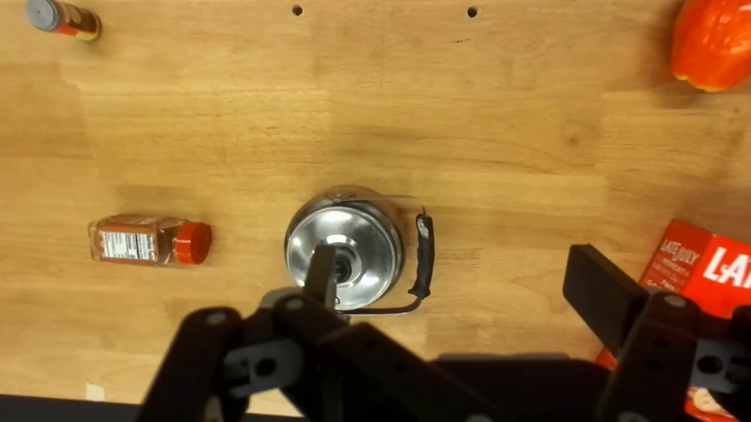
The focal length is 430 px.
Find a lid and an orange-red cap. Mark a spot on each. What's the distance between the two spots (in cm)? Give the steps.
Lid: at (340, 226), depth ≈ 34.8 cm
Orange-red cap: at (194, 233), depth ≈ 42.7 cm
Difference across the image ≈ 15.2 cm
Depth difference = 42.7 − 34.8 = 7.9 cm
Total distance = √(difference across the image² + depth difference²) = √(15.2² + 7.9²) = 17.1 cm
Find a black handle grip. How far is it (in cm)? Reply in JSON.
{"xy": [426, 239], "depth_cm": 35.9}
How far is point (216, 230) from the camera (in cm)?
45.7
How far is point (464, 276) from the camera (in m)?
0.443
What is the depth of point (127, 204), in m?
0.459
